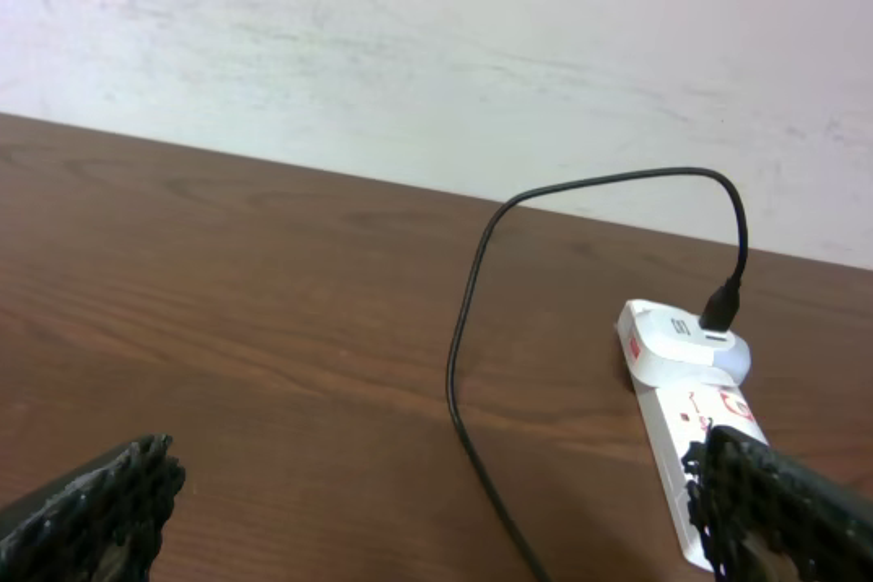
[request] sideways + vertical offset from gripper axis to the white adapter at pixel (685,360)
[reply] Right by 6.2 in, then down by 3.9 in
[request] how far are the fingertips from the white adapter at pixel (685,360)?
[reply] Approximately 10.8 in
